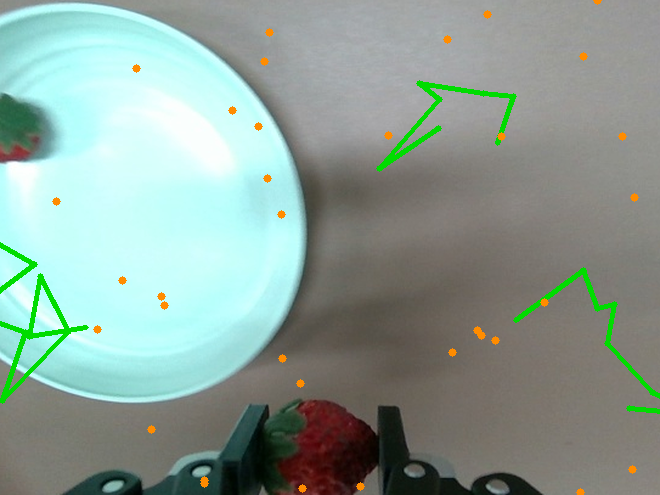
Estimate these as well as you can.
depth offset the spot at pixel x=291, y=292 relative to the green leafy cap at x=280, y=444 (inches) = 4.0
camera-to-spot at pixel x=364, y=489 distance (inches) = 11.7
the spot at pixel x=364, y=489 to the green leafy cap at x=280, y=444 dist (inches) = 7.5
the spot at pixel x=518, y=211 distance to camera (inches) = 9.7
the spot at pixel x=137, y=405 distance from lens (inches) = 11.5
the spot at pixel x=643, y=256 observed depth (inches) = 9.8
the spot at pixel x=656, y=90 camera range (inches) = 8.9
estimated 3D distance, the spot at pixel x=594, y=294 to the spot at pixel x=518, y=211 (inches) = 2.6
